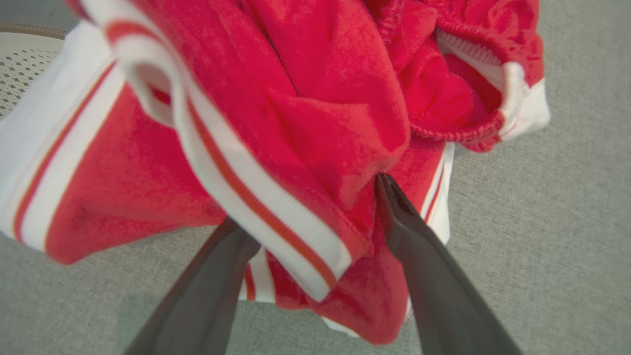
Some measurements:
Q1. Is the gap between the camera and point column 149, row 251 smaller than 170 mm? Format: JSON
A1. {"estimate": true}

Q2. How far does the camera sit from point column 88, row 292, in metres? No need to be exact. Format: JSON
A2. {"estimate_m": 0.13}

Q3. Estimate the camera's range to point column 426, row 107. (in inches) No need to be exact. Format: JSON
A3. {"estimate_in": 4}

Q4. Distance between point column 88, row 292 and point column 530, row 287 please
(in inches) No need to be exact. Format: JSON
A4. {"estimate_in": 9}

